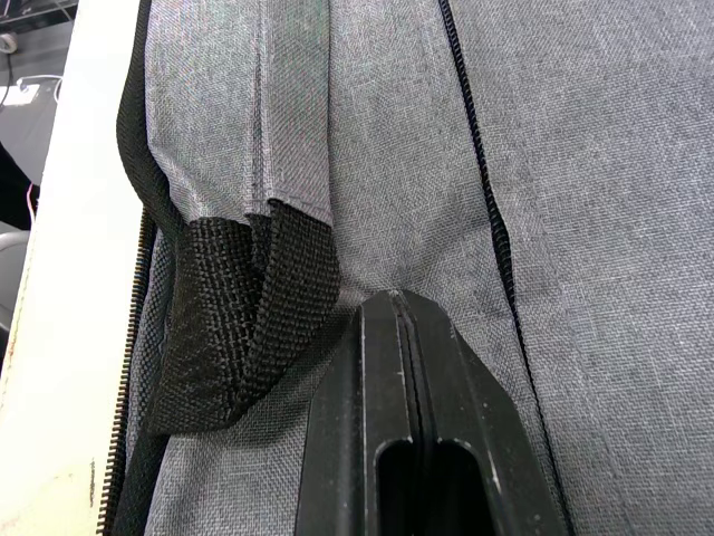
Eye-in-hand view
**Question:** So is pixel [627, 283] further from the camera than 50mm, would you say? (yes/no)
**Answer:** yes

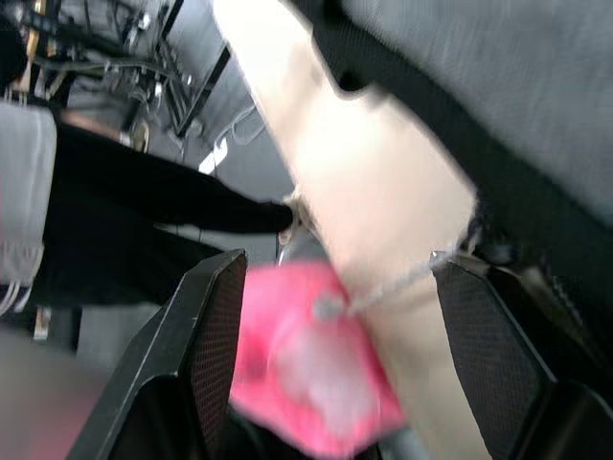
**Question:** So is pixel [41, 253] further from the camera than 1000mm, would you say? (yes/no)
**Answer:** no

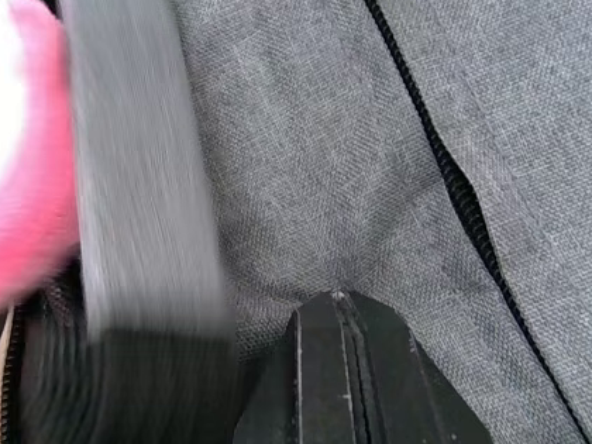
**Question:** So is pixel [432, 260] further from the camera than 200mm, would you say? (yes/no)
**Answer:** no

